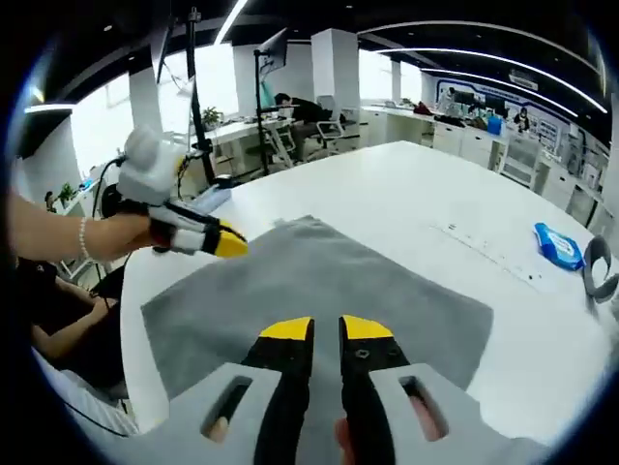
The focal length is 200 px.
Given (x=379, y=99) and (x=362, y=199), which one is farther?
(x=379, y=99)

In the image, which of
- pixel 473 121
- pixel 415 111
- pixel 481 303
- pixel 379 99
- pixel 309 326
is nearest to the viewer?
pixel 309 326

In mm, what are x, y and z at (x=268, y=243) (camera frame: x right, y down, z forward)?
(-88, 29, 338)

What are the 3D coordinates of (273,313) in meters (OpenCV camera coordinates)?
(-0.057, 0.105, 0.228)

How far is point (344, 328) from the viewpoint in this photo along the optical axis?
3.76 inches

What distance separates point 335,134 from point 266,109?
1.453m

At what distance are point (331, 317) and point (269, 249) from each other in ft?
0.515

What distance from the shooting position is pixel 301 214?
40.4cm

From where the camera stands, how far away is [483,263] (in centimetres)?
25.8

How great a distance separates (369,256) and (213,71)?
4.667 m

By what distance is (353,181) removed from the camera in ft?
1.705

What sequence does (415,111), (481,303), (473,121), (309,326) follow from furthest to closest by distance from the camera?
(415,111)
(473,121)
(481,303)
(309,326)

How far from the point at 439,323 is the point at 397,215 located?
0.766ft

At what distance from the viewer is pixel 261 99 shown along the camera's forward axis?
58.39 inches

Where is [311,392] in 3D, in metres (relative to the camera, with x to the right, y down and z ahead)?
(-0.008, 0.158, 0.148)

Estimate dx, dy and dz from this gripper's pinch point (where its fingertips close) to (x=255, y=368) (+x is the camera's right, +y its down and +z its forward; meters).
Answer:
(-0.034, -0.005, -0.070)

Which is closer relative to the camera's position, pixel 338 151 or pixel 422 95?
pixel 338 151

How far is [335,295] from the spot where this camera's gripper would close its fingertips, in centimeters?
12.3

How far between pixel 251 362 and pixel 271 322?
17.1 cm

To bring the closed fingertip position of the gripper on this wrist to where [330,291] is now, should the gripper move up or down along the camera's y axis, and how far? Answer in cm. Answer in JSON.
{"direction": "down", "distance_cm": 2.7}

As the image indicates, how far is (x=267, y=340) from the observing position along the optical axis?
78 mm

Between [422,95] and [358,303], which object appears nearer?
[358,303]

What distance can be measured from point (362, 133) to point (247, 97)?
262.5 centimetres

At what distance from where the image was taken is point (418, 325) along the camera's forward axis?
0.649 feet

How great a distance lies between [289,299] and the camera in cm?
24.4

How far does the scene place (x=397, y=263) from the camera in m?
0.284

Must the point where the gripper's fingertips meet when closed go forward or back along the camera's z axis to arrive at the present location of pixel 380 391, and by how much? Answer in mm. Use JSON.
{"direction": "back", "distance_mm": 81}
